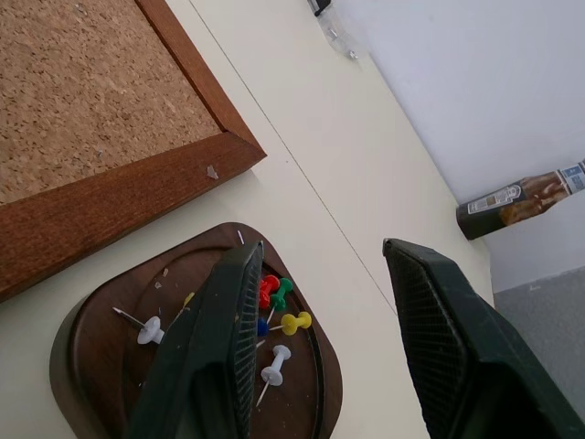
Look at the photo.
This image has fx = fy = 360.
Quick one: point column 148, row 116 nearer the lens than point column 254, row 104? Reply YES or NO. Answer: YES.
How much distance separates the camera from point column 451, row 221? Answer: 504 millimetres.
From where this photo was taken, how far away is point column 557, row 130? Answer: 533 millimetres.
